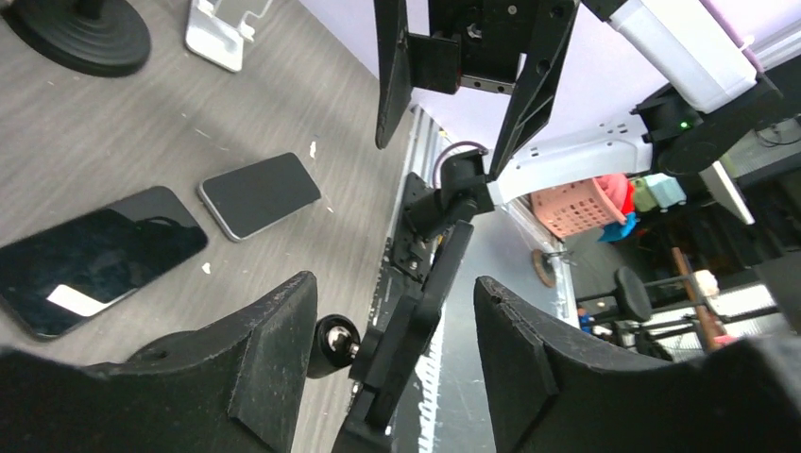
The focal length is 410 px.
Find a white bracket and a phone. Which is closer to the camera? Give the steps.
White bracket: at (215, 38), depth ≈ 49.3 cm
Phone: at (81, 264), depth ≈ 30.0 cm
Depths: 30.0 < 49.3
Closer: phone
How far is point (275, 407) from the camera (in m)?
0.097
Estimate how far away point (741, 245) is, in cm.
382.9
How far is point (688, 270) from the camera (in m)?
2.799
